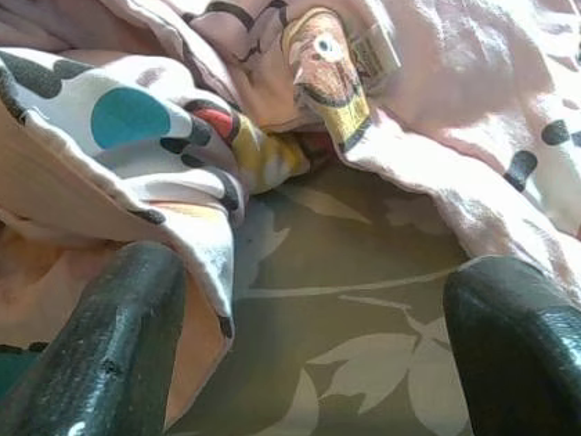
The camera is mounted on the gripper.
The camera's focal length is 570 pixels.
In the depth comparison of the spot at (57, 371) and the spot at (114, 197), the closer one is the spot at (57, 371).
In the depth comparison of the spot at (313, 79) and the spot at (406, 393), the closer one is the spot at (313, 79).
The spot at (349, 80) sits 22.2 centimeters from the camera.
